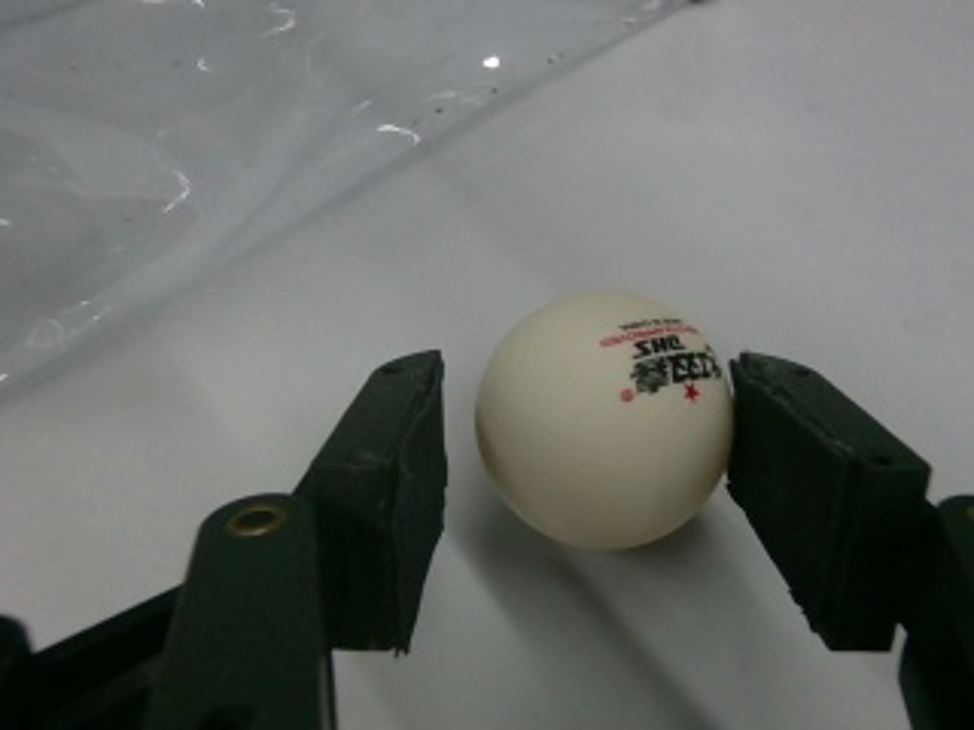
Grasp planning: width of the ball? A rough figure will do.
The real width of the ball is roughly 0.03 metres.
